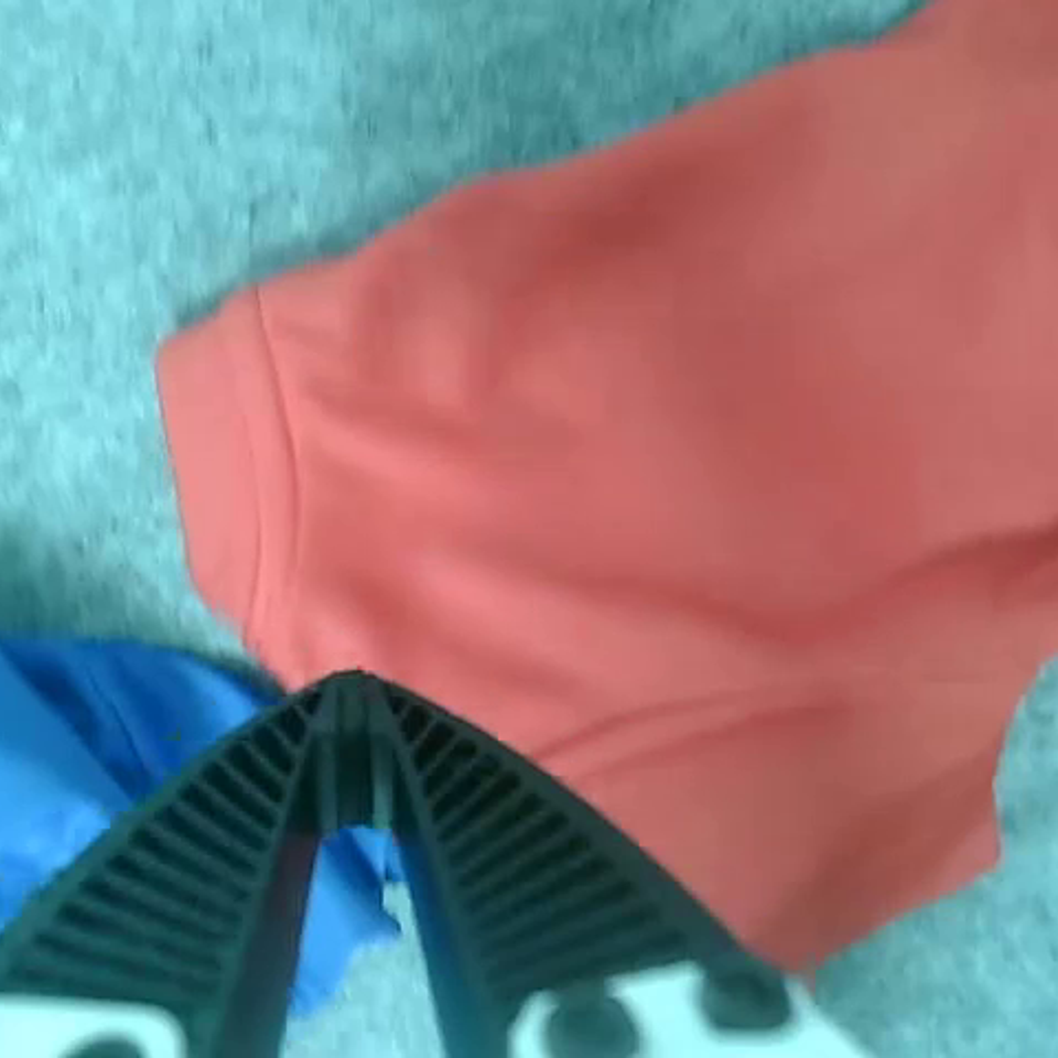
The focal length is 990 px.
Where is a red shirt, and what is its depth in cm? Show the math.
Location: (671, 441)
Endpoints: (607, 150), (907, 908)
Size in the image = sqrt((907 - 607)^2 + (908 - 150)^2) = 815 px
Physical size: about 19.3 cm
Distance = focal length * physical size / size in the image = 990 * 19.3 / 815 = 23.4 cm
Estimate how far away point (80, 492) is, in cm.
23.4
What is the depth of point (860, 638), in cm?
23.1
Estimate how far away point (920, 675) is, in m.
0.232
